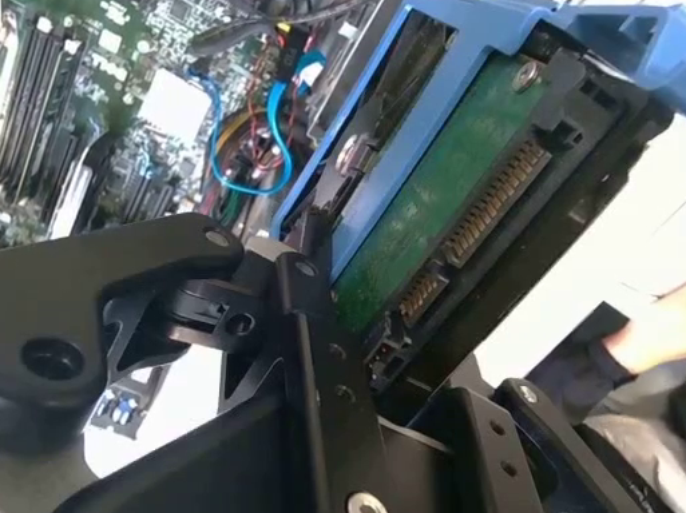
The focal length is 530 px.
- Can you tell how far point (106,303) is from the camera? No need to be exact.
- 3 inches
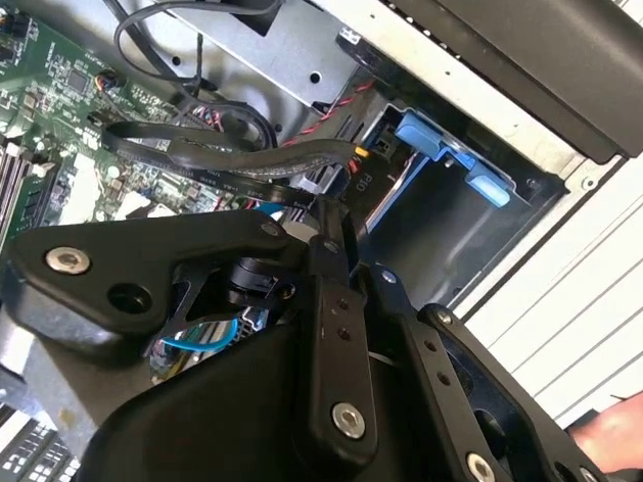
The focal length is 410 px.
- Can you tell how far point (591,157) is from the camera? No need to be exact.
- 5 inches
